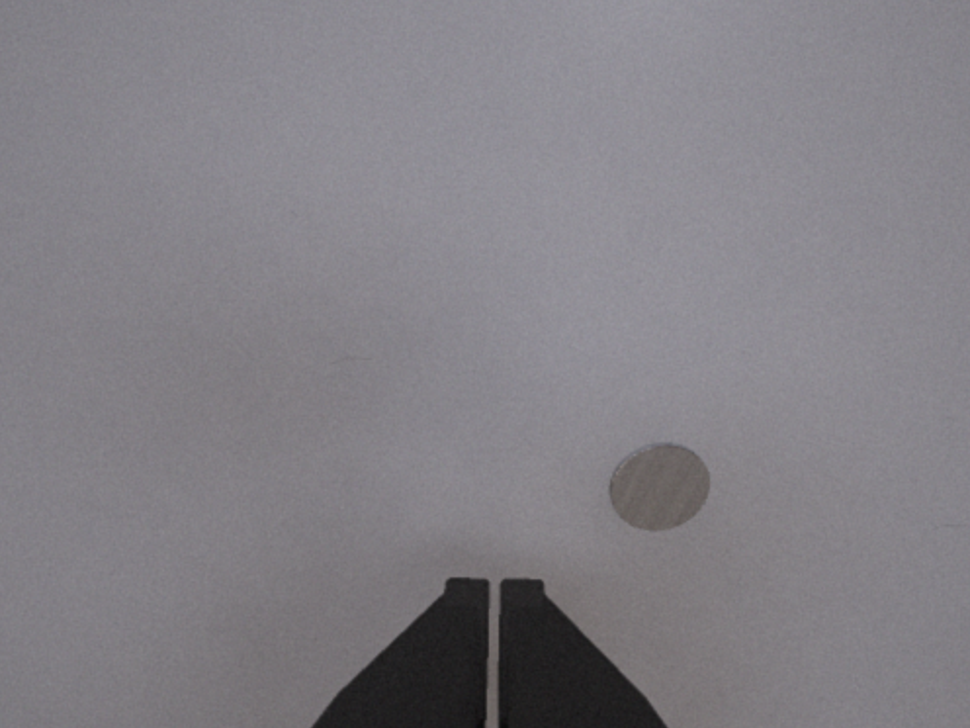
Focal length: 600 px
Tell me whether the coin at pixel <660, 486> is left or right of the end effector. right
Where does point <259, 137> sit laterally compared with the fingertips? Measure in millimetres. left by 44 mm
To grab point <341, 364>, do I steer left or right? left
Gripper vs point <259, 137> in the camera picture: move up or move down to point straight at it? up
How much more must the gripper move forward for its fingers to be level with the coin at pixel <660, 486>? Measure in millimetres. 32 mm
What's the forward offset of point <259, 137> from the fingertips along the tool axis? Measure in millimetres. 30 mm
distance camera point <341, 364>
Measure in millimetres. 131 mm
